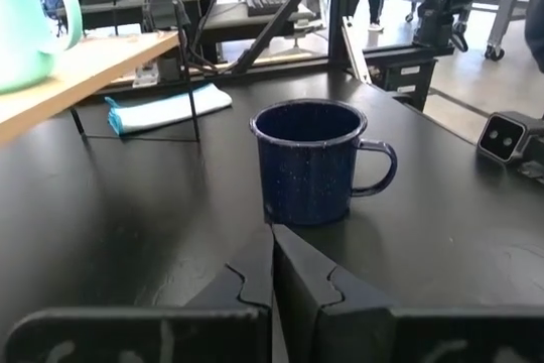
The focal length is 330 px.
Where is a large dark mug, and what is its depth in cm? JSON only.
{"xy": [307, 130], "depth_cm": 32.9}
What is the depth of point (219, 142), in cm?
45.4
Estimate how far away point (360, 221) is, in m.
0.297
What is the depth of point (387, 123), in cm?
45.7
